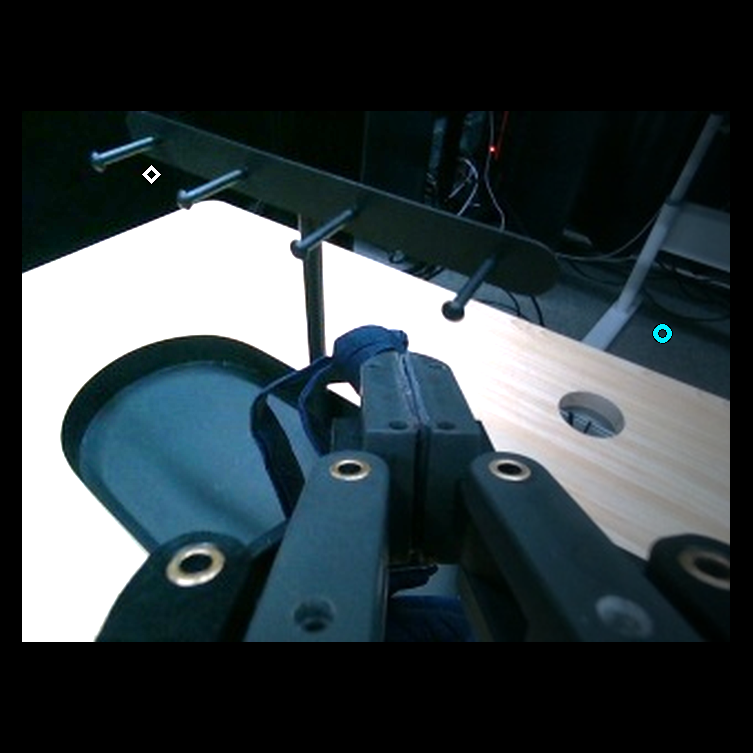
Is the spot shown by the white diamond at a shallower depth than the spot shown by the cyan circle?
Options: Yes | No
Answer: Yes
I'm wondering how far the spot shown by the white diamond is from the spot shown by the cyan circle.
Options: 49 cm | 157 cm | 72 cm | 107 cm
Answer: 157 cm
